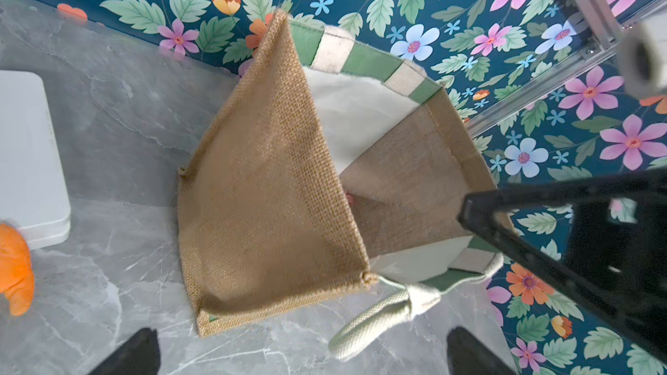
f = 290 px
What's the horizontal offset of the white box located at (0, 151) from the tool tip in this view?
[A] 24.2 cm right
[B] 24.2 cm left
B
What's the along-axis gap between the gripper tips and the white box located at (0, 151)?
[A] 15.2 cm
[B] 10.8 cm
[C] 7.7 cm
A
